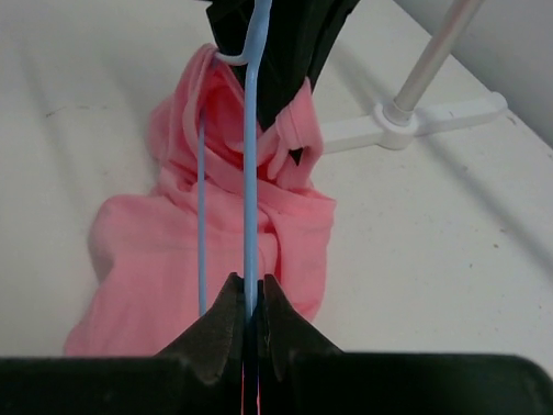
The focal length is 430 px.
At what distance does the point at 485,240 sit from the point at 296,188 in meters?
0.241

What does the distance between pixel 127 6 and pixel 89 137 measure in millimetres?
252

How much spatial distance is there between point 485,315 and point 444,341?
56mm

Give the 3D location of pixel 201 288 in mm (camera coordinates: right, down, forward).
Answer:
(-49, 52, 277)

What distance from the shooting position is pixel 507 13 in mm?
640

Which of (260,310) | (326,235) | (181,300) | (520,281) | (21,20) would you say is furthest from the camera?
(21,20)

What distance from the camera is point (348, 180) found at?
466mm

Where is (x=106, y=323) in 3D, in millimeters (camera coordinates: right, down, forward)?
(-106, 72, 261)

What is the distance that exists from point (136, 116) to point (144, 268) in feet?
0.743

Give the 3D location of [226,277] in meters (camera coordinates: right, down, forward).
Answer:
(-0.034, 0.048, 0.293)

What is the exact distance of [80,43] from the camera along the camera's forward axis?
50.2cm

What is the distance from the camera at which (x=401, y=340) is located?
1.198 feet

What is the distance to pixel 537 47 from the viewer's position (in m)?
0.620

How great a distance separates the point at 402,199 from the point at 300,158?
0.205 m

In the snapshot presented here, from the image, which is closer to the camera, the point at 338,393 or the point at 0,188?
the point at 338,393

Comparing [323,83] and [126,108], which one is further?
[323,83]

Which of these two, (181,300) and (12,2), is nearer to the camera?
(181,300)

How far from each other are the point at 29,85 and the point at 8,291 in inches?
9.49

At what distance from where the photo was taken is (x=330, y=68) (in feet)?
1.919

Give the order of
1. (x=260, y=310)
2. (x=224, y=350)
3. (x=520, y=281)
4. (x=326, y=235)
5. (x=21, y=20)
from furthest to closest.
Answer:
(x=21, y=20), (x=520, y=281), (x=326, y=235), (x=260, y=310), (x=224, y=350)

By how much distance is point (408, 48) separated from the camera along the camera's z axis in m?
0.662

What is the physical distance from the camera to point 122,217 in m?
0.321

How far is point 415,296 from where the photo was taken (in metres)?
0.395
